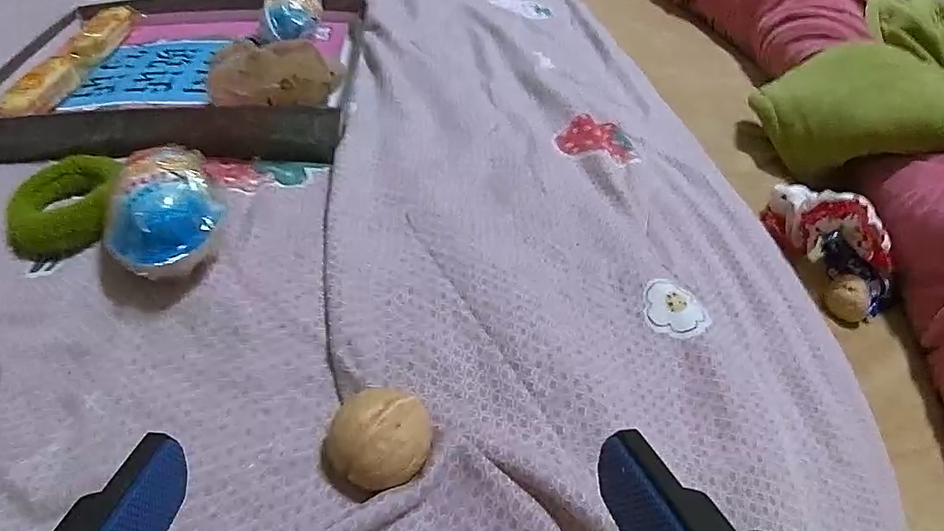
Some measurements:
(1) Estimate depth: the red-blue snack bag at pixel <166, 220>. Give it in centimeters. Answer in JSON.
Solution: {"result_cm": 18.5}
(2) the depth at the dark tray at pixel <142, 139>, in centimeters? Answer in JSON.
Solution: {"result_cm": 29.0}
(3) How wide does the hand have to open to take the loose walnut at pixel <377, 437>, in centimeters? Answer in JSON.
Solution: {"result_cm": 3.4}
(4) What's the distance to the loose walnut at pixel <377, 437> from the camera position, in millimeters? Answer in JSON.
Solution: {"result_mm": 159}
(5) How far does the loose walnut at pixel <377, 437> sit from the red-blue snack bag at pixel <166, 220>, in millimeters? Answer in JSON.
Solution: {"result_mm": 111}
